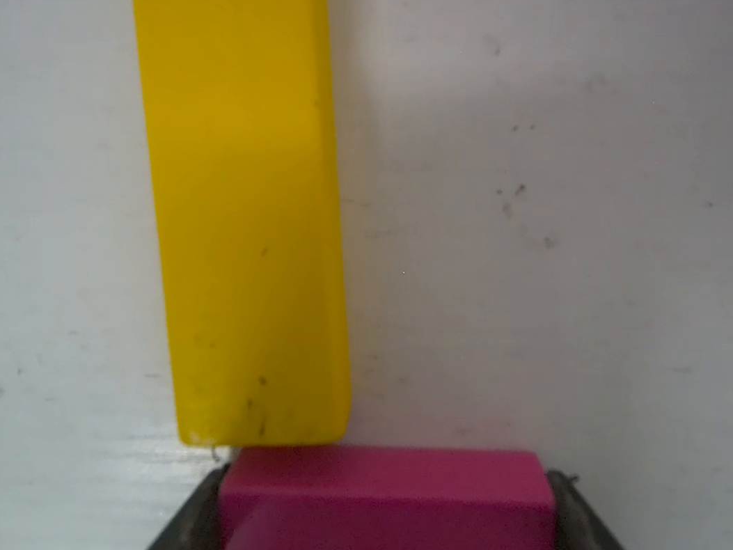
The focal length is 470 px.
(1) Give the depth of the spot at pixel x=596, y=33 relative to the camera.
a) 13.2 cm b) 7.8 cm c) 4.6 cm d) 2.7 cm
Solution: b) 7.8 cm
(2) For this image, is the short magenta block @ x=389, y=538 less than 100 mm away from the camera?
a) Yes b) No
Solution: a) Yes
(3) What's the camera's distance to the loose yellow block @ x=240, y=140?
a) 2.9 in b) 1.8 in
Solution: a) 2.9 in
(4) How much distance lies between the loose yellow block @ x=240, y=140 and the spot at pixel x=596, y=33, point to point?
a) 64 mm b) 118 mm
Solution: a) 64 mm
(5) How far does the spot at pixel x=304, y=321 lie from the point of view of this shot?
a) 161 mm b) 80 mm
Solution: b) 80 mm
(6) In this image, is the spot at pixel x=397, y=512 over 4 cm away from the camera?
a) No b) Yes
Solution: b) Yes
